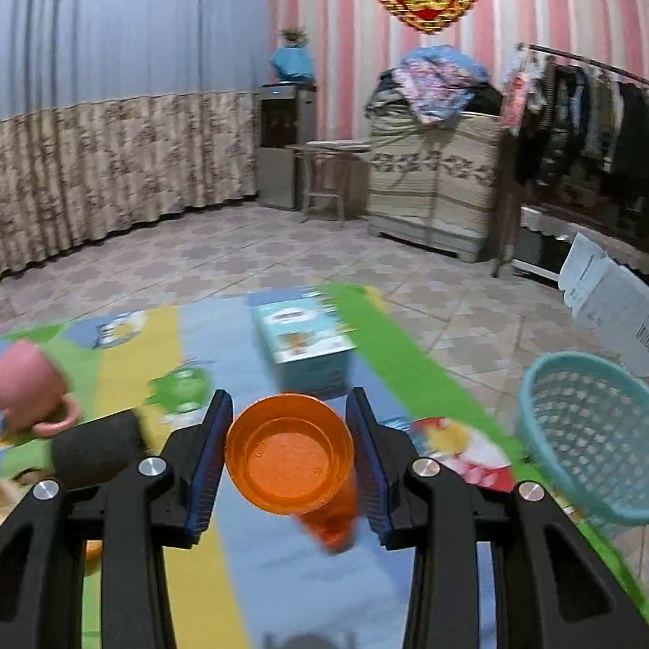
A grasp on the light blue box requires a jaw opening of about 7.7 centimeters.
The distance between the lens and the light blue box is 33.3 centimeters.
Along the camera's viewing axis, the light blue laundry basket is 36.7 centimeters out.
